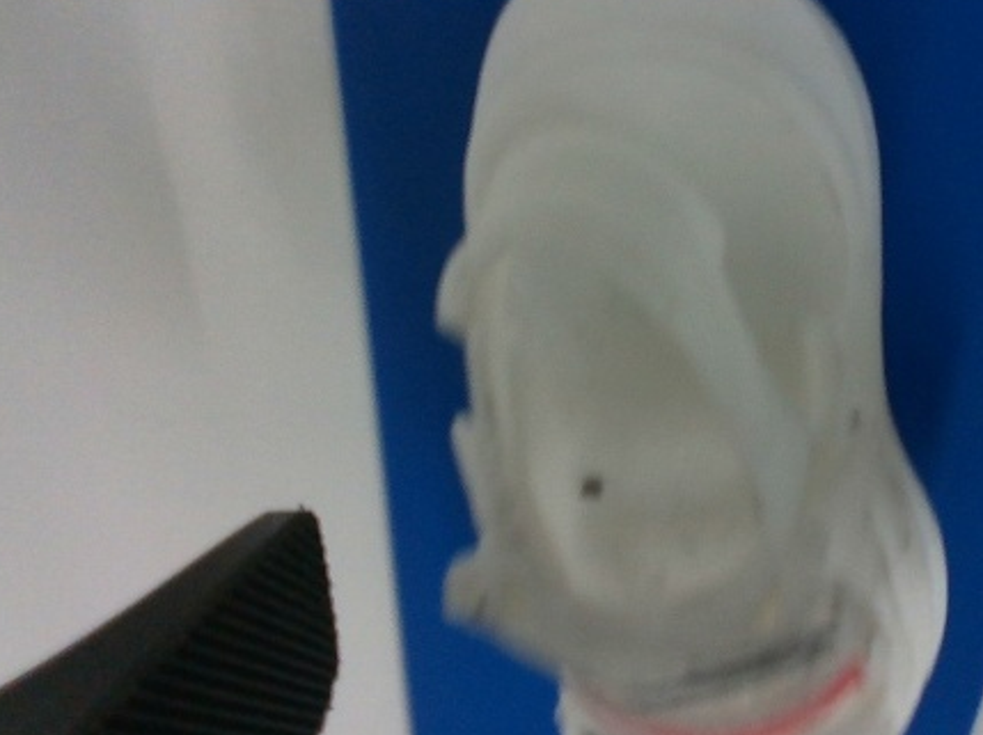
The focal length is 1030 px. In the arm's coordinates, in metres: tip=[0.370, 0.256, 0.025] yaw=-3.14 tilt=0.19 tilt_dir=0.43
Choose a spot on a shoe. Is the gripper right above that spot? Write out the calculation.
Shoe: at (683, 365)
Spot straight below the gripper: (721, 562)
Error right in the picture ≈ -0.006 m
Error up in the picture ≈ 0.024 m
Picture right, in the arm's axes = (cos(yaw), sin(yaw)) = (cos(-3.14), sin(-3.14)) = (-1.000, -0.002)
Picture up, in the arm's axes = (-sin(yaw), cos(yaw)) = (0.002, -1.000)
Move = error right × picture right + error up × picture up = -0.006 × (-1.000, -0.002) + 0.024 × (0.002, -1.000) = (0.006, -0.024) m
Goal = tip + move = (0.370, 0.256) + (0.006, -0.024) = (0.376, 0.232) m
Length of the move = √(0.006² + (-0.024)²) = 0.025 m
Lined up (within 0.02 m)? 0.025 ≥ 0.02, so no
